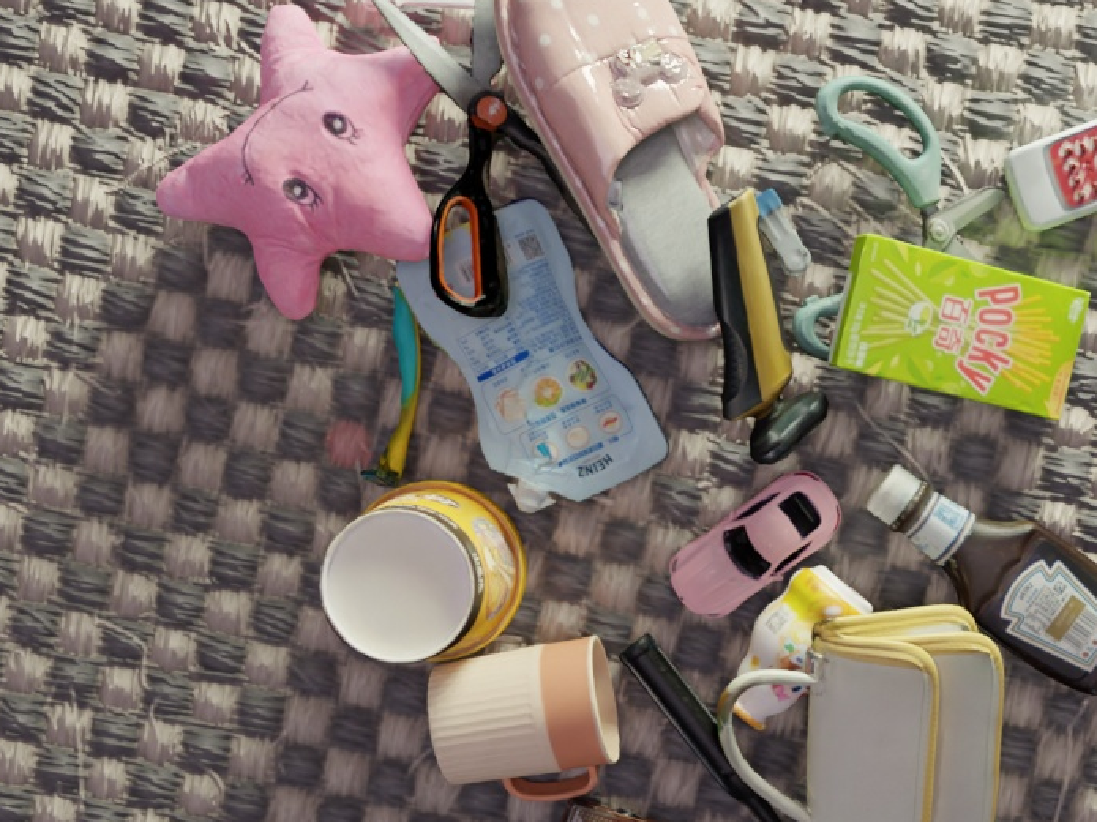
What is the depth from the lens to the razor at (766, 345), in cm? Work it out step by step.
Edges: (745, 190), (783, 458)
Real size parallel to the image plane ~ 16.8 cm
Apparent size = sqrt((783 - 745)**2 + (458 - 190)**2) = 271 px
Focal length ~ 1450 px
Depth = focal length * real size / apparent size = 1450 * 16.8 / 271 = 89.9 cm
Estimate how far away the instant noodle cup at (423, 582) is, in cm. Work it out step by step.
Edges: (320, 572), (526, 572)
Real size parallel to the image plane ~ 12.8 cm
Apparent size = 526 - 320 = 206 px
Depth = focal length * real size / apparent size = 1450 * 12.8 / 206 = 90.1 cm
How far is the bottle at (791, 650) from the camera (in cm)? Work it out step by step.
Edges: (845, 583), (736, 713)
Real size parallel to the image plane ~ 11.0 cm
Apparent size = sqrt((845 - 736)**2 + (713 - 583)**2) = 170 px
Depth = focal length * real size / apparent size = 1450 * 11.0 / 170 = 93.8 cm
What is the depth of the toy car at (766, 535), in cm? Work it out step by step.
Edges: (680, 601), (833, 491)
Real size parallel to the image plane ~ 12.2 cm
Apparent size = sqrt((833 - 680)**2 + (601 - 491)**2) = 188 px
Depth = focal length * real size / apparent size = 1450 * 12.2 / 188 = 94.1 cm
